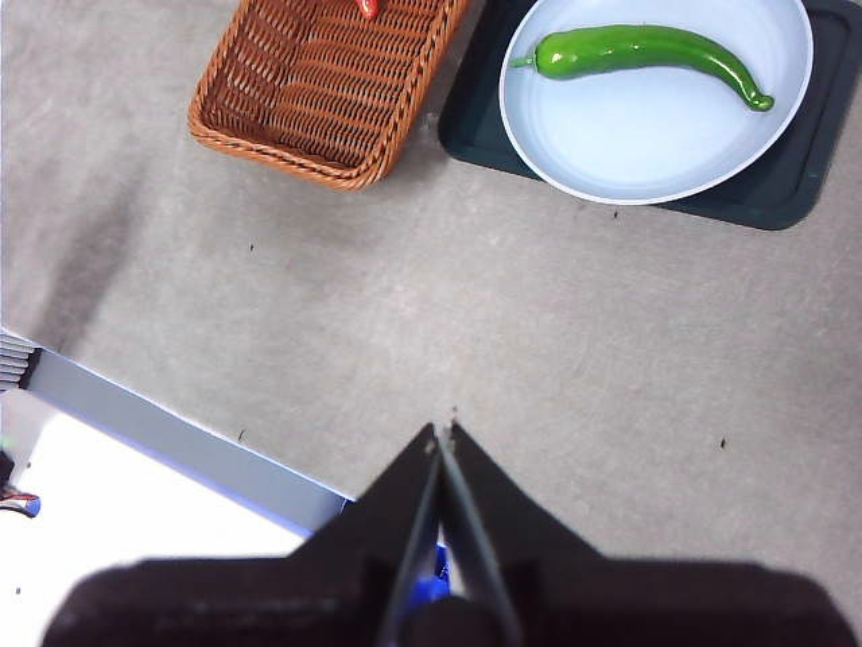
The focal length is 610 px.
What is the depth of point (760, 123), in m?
0.39
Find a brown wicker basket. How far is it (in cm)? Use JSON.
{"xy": [313, 88], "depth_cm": 51.9}
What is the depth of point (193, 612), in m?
0.05
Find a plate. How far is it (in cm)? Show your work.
Pixel: (644, 135)
Edges: (500, 102), (800, 102)
Size in pixels = 800 - 500 = 300 px
True size ≈ 19.0 cm
Depth = focal length × true size / size in pixels = 610 × 19.0 / 300 = 38.6 cm
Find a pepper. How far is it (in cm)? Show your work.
Pixel: (590, 50)
Edges: (540, 41), (750, 74)
Size in pixels = √((750 - 540)² + (74 - 41)²) = 213 px
True size ≈ 14.0 cm
Depth = focal length × true size / size in pixels = 610 × 14.0 / 213 = 40.1 cm
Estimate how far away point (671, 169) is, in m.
0.41
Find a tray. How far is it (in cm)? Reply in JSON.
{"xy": [773, 194], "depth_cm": 38.7}
